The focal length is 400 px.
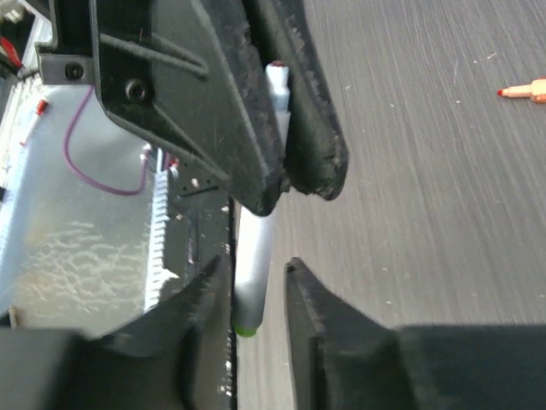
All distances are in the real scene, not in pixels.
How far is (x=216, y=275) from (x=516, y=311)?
33.8 centimetres

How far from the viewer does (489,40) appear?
1.561ft

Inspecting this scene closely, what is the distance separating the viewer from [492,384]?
31 mm

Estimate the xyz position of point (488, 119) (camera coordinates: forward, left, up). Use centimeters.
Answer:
(43.7, -23.2, 9.2)

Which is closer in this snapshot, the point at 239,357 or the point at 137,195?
the point at 239,357

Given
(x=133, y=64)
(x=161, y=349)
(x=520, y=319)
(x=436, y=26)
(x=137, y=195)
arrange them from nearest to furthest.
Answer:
1. (x=161, y=349)
2. (x=133, y=64)
3. (x=520, y=319)
4. (x=436, y=26)
5. (x=137, y=195)

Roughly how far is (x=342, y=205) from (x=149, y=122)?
36.3cm

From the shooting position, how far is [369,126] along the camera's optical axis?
0.495 meters

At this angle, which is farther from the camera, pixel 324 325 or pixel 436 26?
pixel 436 26

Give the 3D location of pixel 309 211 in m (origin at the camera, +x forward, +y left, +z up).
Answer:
(0.482, -0.043, -0.007)

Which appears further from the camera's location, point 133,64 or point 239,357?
point 239,357

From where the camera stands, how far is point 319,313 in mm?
91

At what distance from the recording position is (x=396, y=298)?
0.401 meters

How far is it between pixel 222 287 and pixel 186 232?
17.01 inches

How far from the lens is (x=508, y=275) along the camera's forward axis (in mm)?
369

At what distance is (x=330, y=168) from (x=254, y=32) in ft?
0.127

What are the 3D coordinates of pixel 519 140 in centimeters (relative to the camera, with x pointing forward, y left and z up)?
(41.5, -25.2, 6.6)

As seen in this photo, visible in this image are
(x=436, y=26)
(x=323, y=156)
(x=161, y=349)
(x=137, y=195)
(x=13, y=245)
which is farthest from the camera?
(x=13, y=245)

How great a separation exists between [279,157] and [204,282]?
0.045 meters

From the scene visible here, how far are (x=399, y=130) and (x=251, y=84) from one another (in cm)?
41.7

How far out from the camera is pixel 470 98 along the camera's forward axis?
1.494 feet

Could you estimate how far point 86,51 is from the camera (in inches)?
5.27

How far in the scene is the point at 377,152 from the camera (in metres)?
0.476
